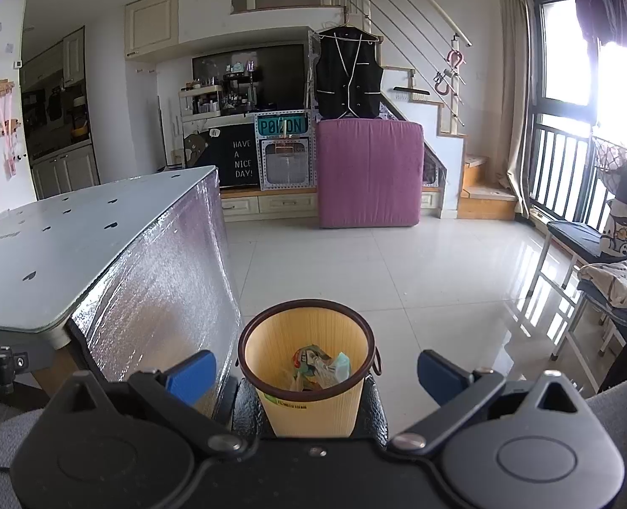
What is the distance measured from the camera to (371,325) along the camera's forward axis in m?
1.31

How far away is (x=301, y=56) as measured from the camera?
7.206 ft

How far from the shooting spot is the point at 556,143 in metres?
1.87

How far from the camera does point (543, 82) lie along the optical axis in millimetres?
1859

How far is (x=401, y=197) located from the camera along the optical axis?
209.2 cm

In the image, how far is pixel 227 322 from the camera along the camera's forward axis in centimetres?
73.7

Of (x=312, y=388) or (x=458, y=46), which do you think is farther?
(x=458, y=46)

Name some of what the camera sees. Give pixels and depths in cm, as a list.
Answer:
- yellow ribbed bin (308, 361): 61.6 cm
- pink folded mattress (370, 174): 201.9 cm

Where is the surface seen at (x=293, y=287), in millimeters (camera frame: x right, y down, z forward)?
(-100, 169, 1584)

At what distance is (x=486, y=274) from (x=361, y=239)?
835mm

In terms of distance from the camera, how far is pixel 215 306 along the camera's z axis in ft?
2.23

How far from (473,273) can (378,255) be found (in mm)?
584

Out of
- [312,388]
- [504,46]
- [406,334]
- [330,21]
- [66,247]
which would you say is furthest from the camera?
[504,46]

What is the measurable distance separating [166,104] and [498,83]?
9.822 feet

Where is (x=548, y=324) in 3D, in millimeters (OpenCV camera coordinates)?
(1169, 326, 1211)

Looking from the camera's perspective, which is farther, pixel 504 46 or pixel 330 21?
pixel 504 46

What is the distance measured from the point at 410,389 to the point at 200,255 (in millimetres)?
830

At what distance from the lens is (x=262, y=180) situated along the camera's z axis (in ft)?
7.38
